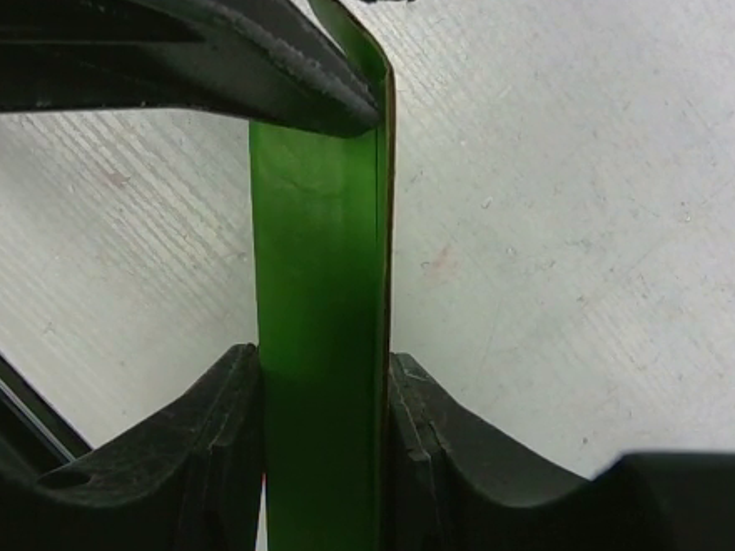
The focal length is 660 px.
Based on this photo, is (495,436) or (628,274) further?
(628,274)

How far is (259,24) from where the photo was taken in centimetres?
6.8

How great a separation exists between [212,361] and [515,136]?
11.6 cm

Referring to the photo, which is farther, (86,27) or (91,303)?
(91,303)

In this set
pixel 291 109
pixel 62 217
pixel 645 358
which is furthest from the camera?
pixel 645 358

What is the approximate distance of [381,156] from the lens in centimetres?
11.0

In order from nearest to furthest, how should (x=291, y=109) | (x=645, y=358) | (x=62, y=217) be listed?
(x=291, y=109) < (x=62, y=217) < (x=645, y=358)

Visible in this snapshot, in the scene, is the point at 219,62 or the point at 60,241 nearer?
the point at 219,62

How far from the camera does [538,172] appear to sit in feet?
0.662

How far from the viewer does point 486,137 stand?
0.651ft

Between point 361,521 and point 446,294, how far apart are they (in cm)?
9.6

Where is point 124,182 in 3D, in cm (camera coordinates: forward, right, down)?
(19.3, -7.3, -2.8)

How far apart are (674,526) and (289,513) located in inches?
4.07

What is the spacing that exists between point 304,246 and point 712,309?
0.515 feet

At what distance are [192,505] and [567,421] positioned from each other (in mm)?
169

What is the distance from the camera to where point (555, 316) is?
21.2 cm

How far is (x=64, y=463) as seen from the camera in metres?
0.211

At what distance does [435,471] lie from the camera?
81mm

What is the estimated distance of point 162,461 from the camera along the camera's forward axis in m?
0.080

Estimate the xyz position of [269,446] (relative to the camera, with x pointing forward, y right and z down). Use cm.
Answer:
(12.6, -1.9, 3.3)

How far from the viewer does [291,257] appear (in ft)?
0.385

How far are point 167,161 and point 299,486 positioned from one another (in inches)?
4.34

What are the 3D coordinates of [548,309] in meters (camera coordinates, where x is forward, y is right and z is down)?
(0.212, 0.057, 0.011)
